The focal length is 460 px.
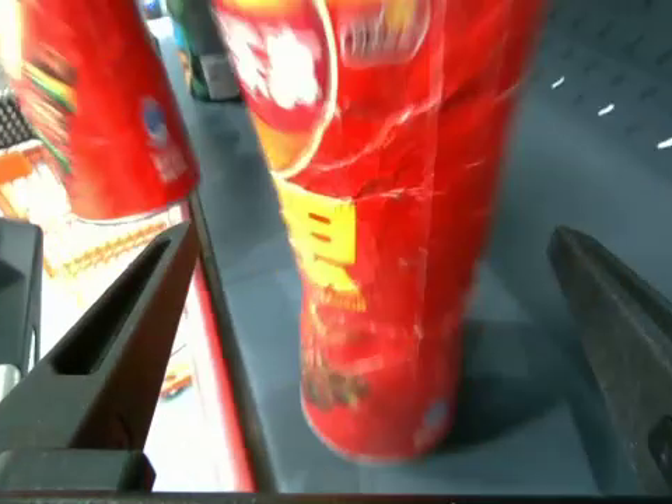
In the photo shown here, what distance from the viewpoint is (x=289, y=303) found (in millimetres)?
259

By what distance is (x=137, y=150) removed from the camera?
0.208 m

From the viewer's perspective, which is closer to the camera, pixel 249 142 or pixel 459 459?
pixel 459 459

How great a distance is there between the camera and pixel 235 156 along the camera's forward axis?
1.166ft

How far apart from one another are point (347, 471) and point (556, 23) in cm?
36.9

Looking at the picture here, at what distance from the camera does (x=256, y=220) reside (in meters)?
0.305

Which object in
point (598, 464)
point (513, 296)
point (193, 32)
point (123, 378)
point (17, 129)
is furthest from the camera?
point (17, 129)

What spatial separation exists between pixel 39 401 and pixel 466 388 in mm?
189

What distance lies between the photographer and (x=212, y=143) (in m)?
0.369

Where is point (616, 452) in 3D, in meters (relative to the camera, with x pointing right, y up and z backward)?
(0.120, -0.086, -0.196)

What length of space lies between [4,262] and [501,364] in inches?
18.37

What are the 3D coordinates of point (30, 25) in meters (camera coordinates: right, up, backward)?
(-0.113, 0.084, -0.172)

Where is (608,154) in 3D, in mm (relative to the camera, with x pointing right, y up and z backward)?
(206, 74, -346)

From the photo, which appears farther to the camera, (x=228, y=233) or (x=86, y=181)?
(x=228, y=233)

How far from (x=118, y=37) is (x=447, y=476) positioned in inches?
8.89

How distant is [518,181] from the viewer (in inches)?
13.18

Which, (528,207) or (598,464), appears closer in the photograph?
(598,464)

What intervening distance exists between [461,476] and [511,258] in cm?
13.7

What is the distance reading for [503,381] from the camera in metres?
0.223

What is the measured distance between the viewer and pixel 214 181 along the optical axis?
0.336 m

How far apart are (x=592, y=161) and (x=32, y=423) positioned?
38.1cm

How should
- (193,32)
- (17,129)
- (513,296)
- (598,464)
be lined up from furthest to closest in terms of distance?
1. (17,129)
2. (193,32)
3. (513,296)
4. (598,464)

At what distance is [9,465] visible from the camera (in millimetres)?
61
